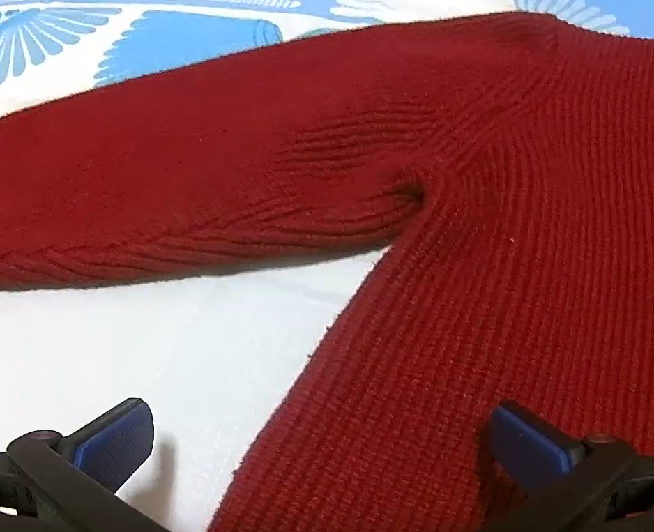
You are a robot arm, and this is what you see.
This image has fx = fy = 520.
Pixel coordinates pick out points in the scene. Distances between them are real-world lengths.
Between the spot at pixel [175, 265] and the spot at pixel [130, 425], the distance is 11 cm.
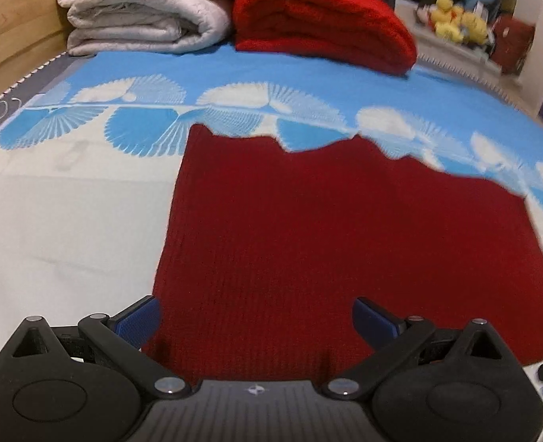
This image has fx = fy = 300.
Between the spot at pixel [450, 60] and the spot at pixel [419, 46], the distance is 20 cm.
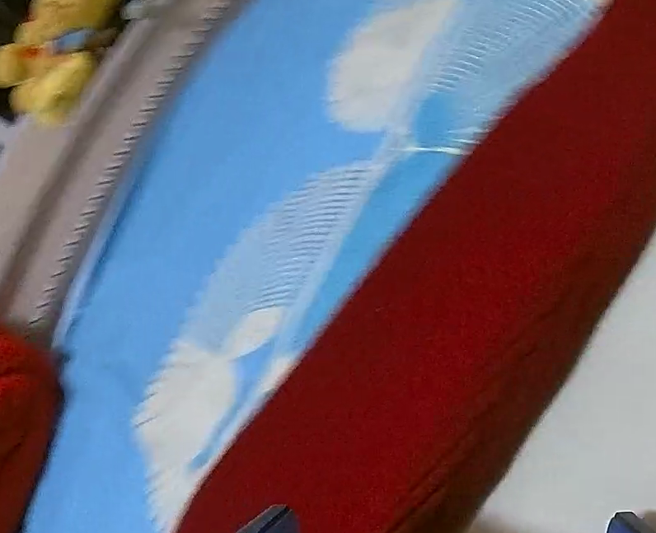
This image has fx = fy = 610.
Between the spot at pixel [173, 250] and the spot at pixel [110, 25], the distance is 92 cm.
